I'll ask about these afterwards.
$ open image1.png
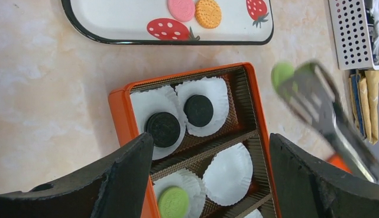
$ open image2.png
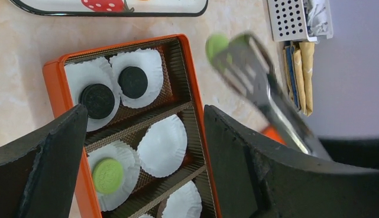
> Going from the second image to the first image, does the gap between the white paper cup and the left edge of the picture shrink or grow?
Grow.
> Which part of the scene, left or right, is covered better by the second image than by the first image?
Right.
